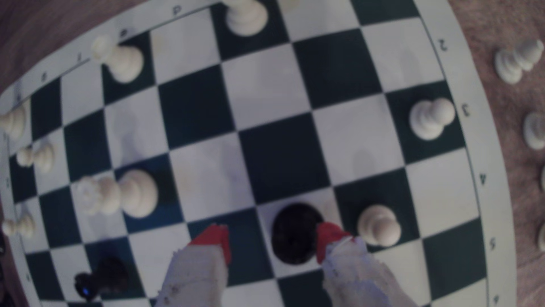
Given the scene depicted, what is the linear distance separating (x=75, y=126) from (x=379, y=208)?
6.88 inches

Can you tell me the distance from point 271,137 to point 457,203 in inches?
3.91

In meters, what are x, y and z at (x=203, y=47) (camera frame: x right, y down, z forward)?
(-0.043, -0.059, 0.170)

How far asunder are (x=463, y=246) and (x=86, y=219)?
20.8 centimetres

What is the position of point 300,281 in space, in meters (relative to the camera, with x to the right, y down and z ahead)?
(0.007, 0.058, 0.160)

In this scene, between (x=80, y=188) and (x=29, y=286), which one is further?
(x=29, y=286)

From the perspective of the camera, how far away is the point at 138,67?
0.17m

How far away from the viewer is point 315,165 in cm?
16.3

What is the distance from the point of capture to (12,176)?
17.5cm

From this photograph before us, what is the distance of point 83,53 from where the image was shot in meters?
0.18

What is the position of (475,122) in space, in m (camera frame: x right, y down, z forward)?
(0.099, -0.020, 0.159)

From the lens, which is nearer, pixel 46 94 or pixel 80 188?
pixel 80 188

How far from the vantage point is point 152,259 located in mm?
165

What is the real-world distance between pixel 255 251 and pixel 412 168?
85mm

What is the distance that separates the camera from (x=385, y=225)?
13.5cm

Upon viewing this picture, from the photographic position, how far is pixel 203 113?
0.17 meters

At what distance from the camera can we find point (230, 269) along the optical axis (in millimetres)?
162

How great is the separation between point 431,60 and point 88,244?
0.709 ft

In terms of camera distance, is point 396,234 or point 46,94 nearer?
point 396,234

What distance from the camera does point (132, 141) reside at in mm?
170

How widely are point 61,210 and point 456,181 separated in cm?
22.5
